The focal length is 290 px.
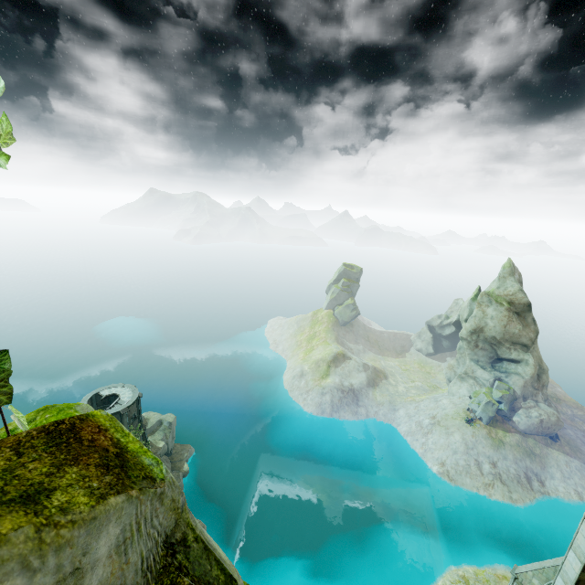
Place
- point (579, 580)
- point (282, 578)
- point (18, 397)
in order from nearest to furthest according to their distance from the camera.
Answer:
point (579, 580)
point (282, 578)
point (18, 397)

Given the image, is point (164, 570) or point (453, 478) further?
point (453, 478)

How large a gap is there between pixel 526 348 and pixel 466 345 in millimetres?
10301

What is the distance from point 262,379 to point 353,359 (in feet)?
82.9

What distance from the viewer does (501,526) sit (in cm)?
4369

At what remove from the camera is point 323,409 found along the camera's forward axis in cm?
6184

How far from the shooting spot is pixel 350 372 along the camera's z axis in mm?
68750

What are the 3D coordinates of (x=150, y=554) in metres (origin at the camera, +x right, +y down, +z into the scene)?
(-0.51, 0.95, 1.06)

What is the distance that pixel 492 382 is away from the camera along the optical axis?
56.7 m

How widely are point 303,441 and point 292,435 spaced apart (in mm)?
2470

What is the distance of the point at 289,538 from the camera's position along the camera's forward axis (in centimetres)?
4256

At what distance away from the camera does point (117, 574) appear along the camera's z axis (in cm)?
93

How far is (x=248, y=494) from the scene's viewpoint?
50.8 metres

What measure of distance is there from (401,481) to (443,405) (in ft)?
55.1

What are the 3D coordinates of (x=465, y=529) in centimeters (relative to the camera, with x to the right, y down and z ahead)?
(2563, 3510, 4328)

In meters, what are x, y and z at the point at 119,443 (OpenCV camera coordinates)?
(-0.72, 0.63, 1.21)

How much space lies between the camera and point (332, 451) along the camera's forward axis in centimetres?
5581

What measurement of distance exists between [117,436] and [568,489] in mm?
71686

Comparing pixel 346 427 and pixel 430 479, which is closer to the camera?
pixel 430 479

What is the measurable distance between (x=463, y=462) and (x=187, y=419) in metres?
57.6

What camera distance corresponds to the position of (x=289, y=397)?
67000 mm

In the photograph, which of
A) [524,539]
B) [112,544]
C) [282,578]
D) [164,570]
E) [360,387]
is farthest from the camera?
[360,387]

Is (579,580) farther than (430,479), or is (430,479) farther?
(430,479)
